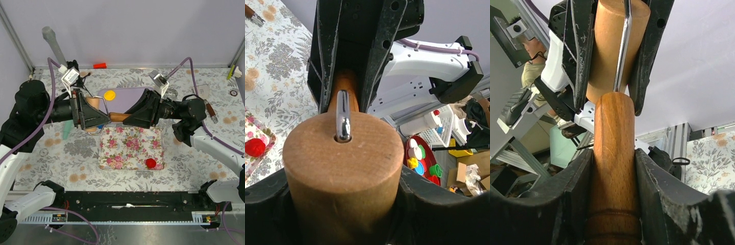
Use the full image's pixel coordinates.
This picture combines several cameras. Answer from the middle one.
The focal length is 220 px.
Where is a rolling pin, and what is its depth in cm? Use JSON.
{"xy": [341, 169], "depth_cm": 6.1}
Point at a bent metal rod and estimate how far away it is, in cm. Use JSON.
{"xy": [342, 115], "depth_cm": 7.7}
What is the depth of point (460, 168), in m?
3.058
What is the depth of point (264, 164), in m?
0.519
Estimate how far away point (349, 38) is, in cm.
20.0
